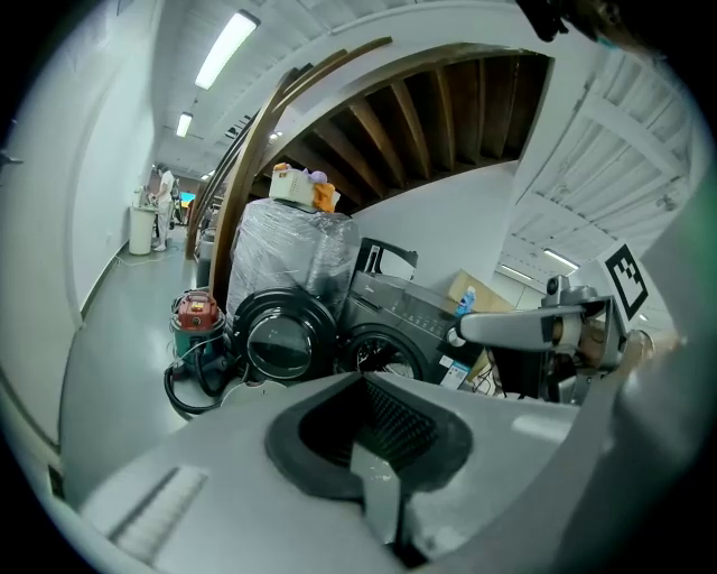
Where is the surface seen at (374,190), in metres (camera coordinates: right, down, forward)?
(0.152, -1.058, 1.637)

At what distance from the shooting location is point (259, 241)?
759 millimetres

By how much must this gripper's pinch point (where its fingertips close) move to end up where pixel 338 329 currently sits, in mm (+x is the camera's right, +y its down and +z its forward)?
(-112, 137, 691)

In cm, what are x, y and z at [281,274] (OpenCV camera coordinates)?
(-36.4, -7.2, 73.9)

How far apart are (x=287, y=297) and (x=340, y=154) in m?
1.17

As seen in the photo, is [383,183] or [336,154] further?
[383,183]

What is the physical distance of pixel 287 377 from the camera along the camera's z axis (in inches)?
25.07

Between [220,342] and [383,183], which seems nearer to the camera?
[220,342]

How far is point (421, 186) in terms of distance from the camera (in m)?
1.66

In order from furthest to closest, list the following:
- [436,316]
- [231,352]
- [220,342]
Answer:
1. [231,352]
2. [220,342]
3. [436,316]

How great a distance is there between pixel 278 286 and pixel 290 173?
1.796 feet

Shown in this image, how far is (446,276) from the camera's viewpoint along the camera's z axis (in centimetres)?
173.5

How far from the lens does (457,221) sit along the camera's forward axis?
5.262 feet

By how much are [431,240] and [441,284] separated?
493 millimetres

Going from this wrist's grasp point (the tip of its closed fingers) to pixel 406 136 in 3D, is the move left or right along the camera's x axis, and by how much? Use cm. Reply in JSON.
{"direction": "right", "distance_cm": 34.5}

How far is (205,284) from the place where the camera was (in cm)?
127.3

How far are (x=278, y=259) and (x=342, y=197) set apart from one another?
4.400ft

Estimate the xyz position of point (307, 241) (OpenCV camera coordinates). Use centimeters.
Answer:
(-23.5, -21.5, 71.9)

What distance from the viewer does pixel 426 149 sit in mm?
1241

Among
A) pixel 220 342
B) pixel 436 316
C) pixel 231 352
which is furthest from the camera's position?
pixel 231 352

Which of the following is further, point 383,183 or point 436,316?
point 383,183

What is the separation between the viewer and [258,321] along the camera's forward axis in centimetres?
60.6

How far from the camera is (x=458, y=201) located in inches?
61.14

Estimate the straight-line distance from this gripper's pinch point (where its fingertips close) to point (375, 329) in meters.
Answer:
0.59

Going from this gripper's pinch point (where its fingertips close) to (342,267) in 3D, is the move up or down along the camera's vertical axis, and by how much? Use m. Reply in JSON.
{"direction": "up", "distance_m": 0.174}

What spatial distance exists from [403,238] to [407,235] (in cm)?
4.5

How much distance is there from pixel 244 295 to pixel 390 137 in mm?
1576
